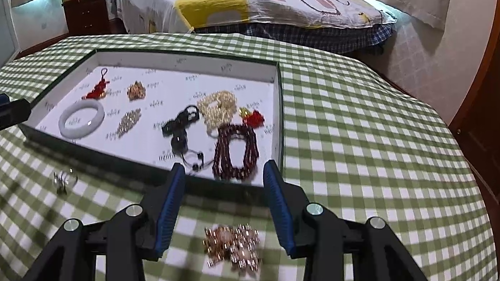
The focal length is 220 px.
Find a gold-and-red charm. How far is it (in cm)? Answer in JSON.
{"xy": [252, 119], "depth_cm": 24.8}
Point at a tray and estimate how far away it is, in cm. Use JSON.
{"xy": [175, 79], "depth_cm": 32.6}
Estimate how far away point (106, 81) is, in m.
0.319
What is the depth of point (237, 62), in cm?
32.0
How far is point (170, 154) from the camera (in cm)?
21.8
